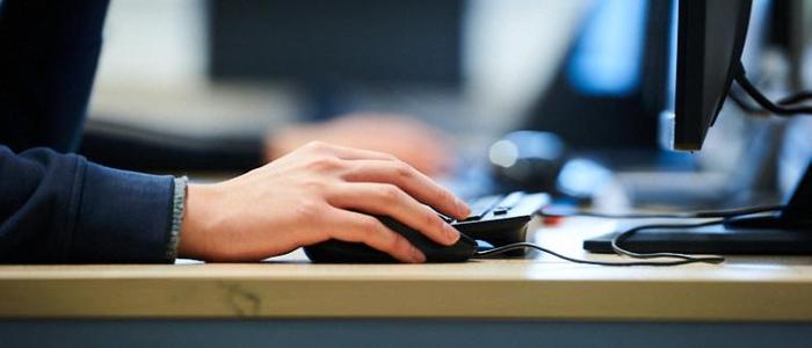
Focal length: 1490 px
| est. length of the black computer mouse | 12 centimeters |
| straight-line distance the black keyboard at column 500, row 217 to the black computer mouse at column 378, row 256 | 12 centimeters |
